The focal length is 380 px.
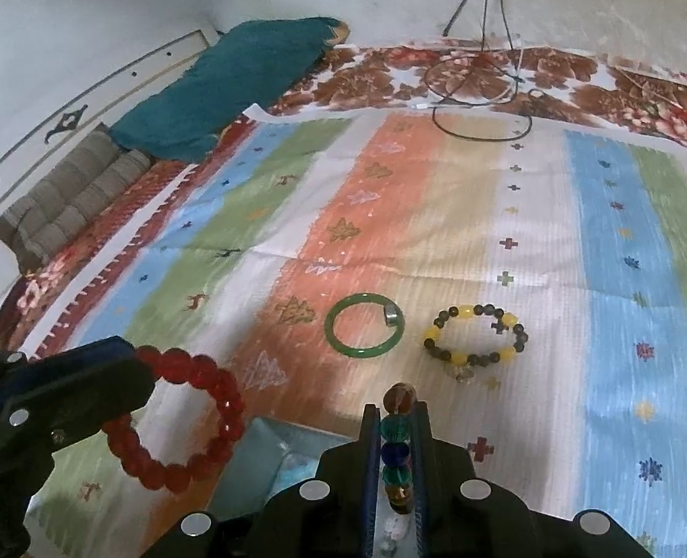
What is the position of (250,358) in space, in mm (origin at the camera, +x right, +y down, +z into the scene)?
(-87, 70, 342)

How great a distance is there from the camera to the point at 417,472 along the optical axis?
8.2cm

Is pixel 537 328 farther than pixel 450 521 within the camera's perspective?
Yes

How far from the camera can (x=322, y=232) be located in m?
0.46

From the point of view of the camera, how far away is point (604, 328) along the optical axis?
281 mm

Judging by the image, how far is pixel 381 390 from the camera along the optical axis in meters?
0.30

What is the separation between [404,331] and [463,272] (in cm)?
9.2

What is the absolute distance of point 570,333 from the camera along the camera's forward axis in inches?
11.31

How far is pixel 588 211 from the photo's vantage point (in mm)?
395

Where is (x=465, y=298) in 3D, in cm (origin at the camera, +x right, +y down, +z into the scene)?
(11.3, 1.8, 34.5)

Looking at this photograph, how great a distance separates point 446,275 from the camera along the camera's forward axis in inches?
14.58

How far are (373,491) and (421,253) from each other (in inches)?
13.34

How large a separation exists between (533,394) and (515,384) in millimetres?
17

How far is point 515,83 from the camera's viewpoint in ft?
2.26

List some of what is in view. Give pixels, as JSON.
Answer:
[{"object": "red bead bracelet", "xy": [178, 417]}]

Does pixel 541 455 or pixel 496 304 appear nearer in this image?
pixel 541 455

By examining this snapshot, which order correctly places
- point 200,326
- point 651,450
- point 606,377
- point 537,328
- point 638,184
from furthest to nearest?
point 638,184 → point 200,326 → point 537,328 → point 606,377 → point 651,450

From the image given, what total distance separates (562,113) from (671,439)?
623mm
